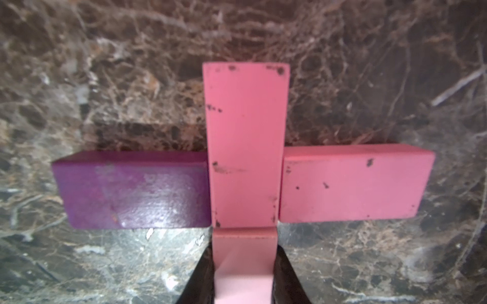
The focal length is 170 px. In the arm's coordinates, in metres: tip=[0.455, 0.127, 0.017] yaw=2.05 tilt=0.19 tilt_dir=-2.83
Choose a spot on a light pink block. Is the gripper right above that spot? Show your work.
Light pink block: pixel (243, 273)
Where the gripper would land: (242, 253)
Offset right in the image: about 0.000 m
Offset up in the image: about 0.001 m
Image right, in the arm's axes = (cos(yaw), sin(yaw)) = (cos(2.05), sin(2.05)) = (-0.461, 0.887)
Image up, in the arm's axes = (-sin(yaw), cos(yaw)) = (-0.887, -0.461)
Move = offset right * image right + offset up * image up = 0.000 * (-0.461, 0.887) + 0.001 * (-0.887, -0.461) = (-0.001, 0.000) m
New position = tip + move = (0.455, 0.127) + (-0.001, 0.000) = (0.454, 0.127) m
Length of the move = sqrt((-0.001)^2 + 0.000^2) = 0.001 m
Lined up (within 0.02 m)? 0.001 < 0.02, so yes
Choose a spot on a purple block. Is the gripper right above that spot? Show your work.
Purple block: pixel (132, 189)
Where the gripper would land: (242, 253)
Offset right in the image: about -0.045 m
Offset up in the image: about 0.044 m
Image right, in the arm's axes = (cos(yaw), sin(yaw)) = (cos(2.05), sin(2.05)) = (-0.461, 0.887)
Image up, in the arm's axes = (-sin(yaw), cos(yaw)) = (-0.887, -0.461)
Move = offset right * image right + offset up * image up = -0.045 * (-0.461, 0.887) + 0.044 * (-0.887, -0.461) = (-0.018, -0.060) m
New position = tip + move = (0.455, 0.127) + (-0.018, -0.060) = (0.437, 0.067) m
Length of the move = sqrt((-0.018)^2 + (-0.060)^2) = 0.063 m
Lined up (within 0.02 m)? 0.063 >= 0.02, so no
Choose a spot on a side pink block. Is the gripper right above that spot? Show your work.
Side pink block: pixel (353, 184)
Where the gripper would land: (242, 253)
Offset right in the image: about 0.045 m
Offset up in the image: about 0.045 m
Image right, in the arm's axes = (cos(yaw), sin(yaw)) = (cos(2.05), sin(2.05)) = (-0.461, 0.887)
Image up, in the arm's axes = (-sin(yaw), cos(yaw)) = (-0.887, -0.461)
Move = offset right * image right + offset up * image up = 0.045 * (-0.461, 0.887) + 0.045 * (-0.887, -0.461) = (-0.061, 0.019) m
New position = tip + move = (0.455, 0.127) + (-0.061, 0.019) = (0.394, 0.146) m
Length of the move = sqrt((-0.061)^2 + 0.019^2) = 0.064 m
Lined up (within 0.02 m)? 0.064 >= 0.02, so no
